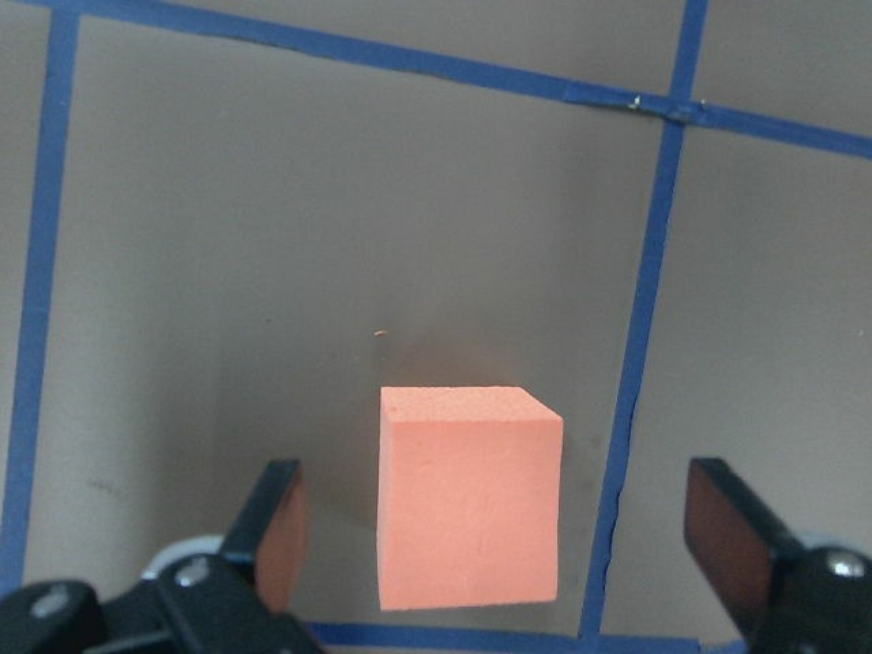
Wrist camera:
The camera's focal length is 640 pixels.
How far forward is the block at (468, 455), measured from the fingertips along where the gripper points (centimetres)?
4.2
